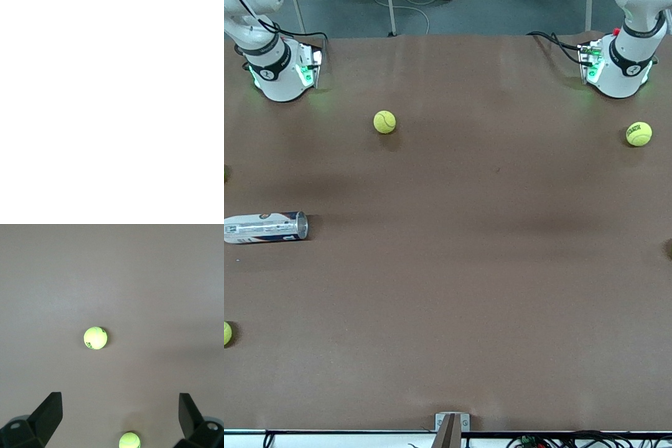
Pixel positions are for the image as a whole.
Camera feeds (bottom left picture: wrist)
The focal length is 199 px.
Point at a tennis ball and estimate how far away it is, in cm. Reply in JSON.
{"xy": [130, 442], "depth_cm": 61.5}
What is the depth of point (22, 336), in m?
0.637
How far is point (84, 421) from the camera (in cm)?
66.4
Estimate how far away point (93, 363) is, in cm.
64.1
